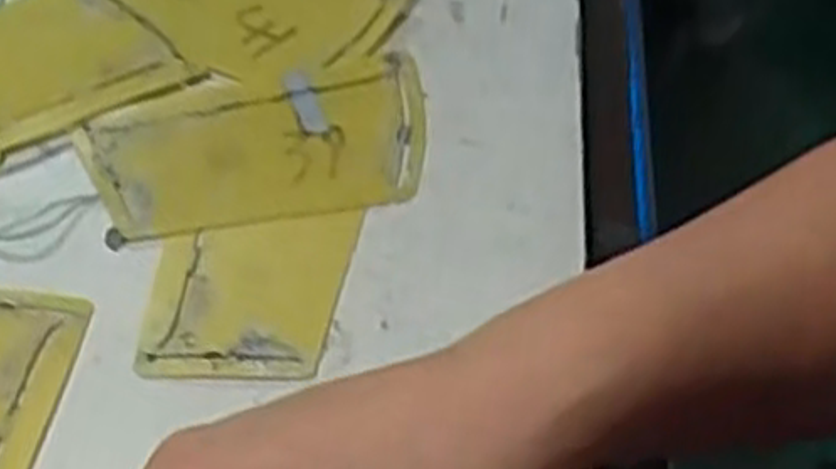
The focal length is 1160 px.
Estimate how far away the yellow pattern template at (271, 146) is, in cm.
39.7
